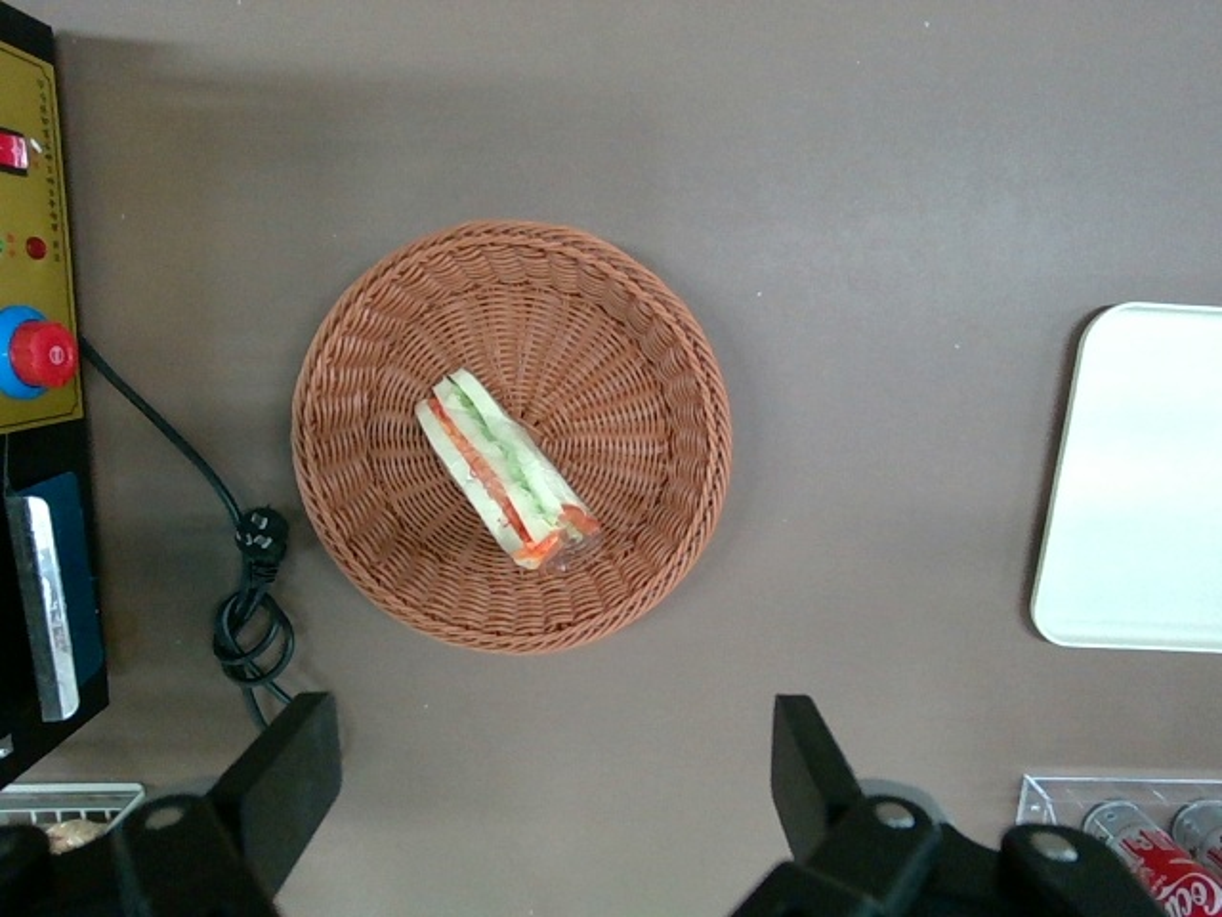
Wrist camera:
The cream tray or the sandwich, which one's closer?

the sandwich

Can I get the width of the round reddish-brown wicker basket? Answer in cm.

about 29.2 cm

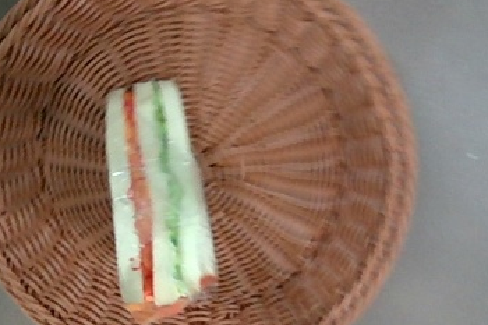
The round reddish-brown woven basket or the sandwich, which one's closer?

the sandwich

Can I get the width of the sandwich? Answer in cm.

about 5.5 cm

